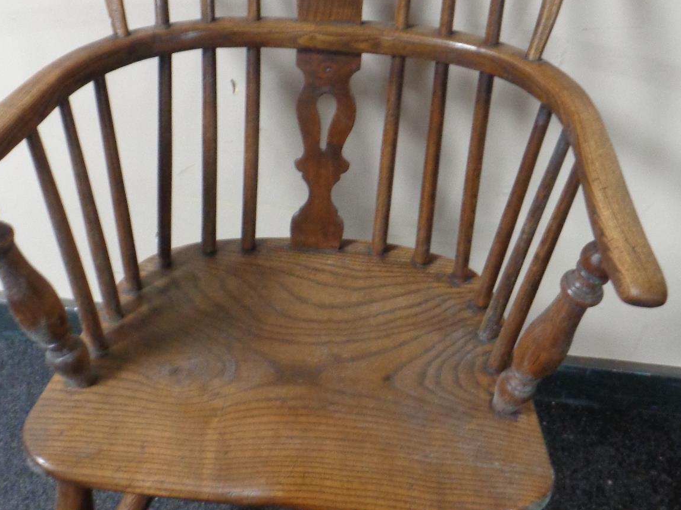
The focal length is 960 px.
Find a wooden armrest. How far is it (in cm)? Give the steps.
Pixel: (605, 195)
Opposite edges: (545, 62), (647, 305)
Span in the image = sqrt((647 - 545)^2 + (305 - 62)^2) = 264 px
Real span: about 21.8 cm
Depth = focal length * real span / span in the image = 960 * 21.8 / 264 = 79.3 cm
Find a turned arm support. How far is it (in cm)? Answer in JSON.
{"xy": [26, 290], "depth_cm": 87.4}
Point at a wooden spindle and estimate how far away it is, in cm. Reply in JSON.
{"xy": [397, 23], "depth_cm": 106.8}
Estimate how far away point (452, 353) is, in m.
1.03
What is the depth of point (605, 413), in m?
1.51
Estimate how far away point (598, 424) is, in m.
1.49
